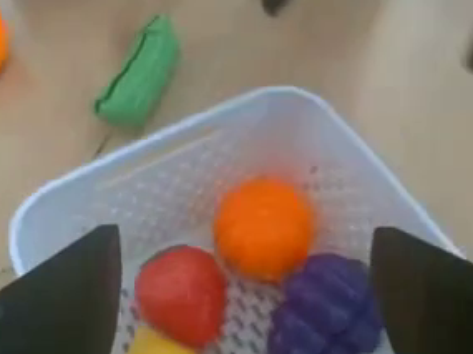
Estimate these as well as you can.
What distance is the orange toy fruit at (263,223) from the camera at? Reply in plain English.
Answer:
Maybe 26.1 cm.
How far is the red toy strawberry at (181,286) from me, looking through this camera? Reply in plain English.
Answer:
The camera is 24.3 cm from the red toy strawberry at (181,286).
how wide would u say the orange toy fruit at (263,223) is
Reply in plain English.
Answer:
That'd be about 4.8 cm.
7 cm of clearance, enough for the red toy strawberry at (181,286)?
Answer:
Yes.
